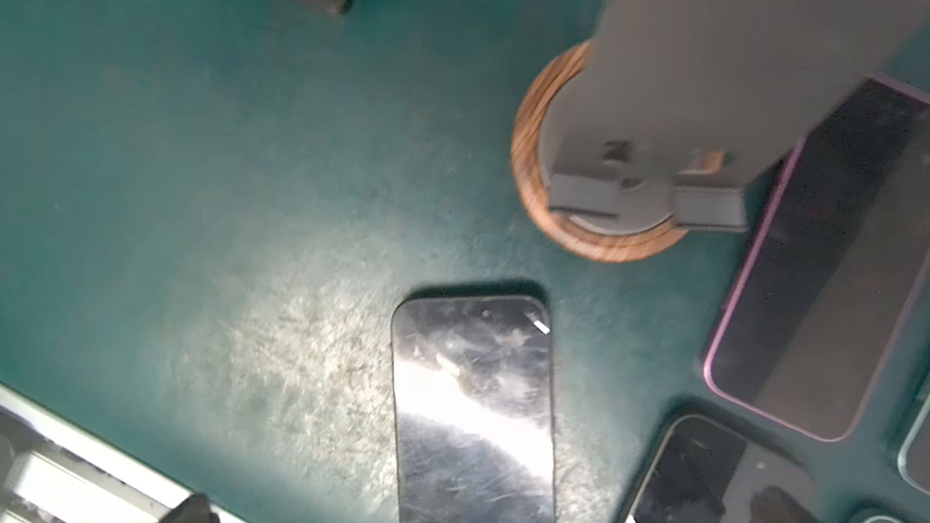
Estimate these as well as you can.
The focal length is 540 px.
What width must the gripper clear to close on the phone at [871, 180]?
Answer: 3.0 inches
